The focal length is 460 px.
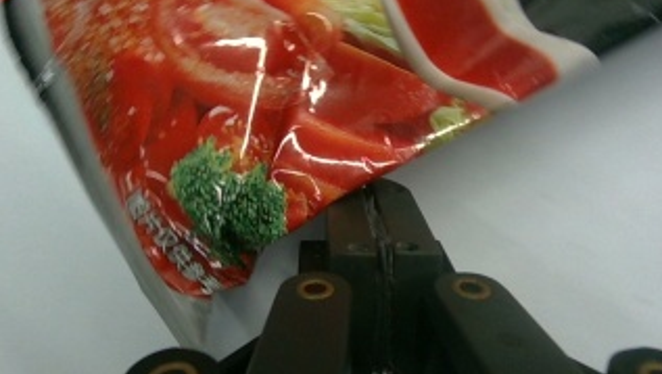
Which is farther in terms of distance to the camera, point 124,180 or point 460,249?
point 460,249

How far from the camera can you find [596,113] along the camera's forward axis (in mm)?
134

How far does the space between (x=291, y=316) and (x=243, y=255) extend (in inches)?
1.15

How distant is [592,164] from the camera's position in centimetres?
13.0

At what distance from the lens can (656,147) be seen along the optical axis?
132 mm

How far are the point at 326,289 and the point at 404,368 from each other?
0.021m

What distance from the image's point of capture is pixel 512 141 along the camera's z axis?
5.19 inches

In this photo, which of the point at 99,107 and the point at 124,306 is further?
the point at 124,306

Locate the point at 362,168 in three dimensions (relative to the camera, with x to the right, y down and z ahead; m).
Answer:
(0.006, -0.004, 0.091)

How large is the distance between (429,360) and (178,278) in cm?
5.1

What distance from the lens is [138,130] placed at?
3.68 inches

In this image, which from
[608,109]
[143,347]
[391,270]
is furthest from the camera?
[608,109]

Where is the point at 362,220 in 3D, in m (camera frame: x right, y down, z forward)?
(0.006, 0.006, 0.088)

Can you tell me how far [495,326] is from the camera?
6.2cm

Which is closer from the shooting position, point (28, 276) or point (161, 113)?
point (161, 113)

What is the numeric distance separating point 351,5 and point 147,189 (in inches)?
2.24

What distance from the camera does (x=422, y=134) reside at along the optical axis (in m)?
0.092

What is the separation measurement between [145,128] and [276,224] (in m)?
0.034

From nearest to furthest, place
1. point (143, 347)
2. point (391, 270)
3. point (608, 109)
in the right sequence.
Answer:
point (391, 270) → point (143, 347) → point (608, 109)

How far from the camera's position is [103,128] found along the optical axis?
0.095 meters

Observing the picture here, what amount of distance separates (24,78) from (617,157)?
177 millimetres

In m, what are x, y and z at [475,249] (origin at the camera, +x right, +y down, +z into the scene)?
(0.039, 0.017, 0.123)

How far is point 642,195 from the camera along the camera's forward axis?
0.128 metres
